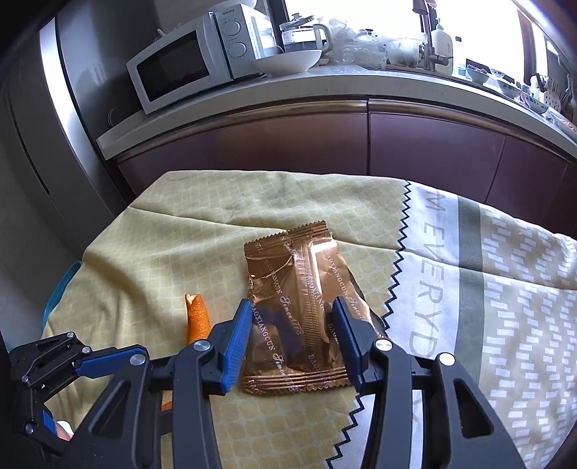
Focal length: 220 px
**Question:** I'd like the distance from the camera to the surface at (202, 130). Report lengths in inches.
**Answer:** about 16.3 inches

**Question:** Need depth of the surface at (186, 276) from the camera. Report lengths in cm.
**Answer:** about 16.5 centimeters

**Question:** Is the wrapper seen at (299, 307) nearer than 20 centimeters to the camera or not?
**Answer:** yes

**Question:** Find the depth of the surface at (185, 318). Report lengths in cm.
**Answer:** about 14.1 centimeters

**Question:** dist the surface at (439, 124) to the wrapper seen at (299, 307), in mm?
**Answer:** about 441 millimeters

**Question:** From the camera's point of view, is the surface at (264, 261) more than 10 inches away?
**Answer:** no

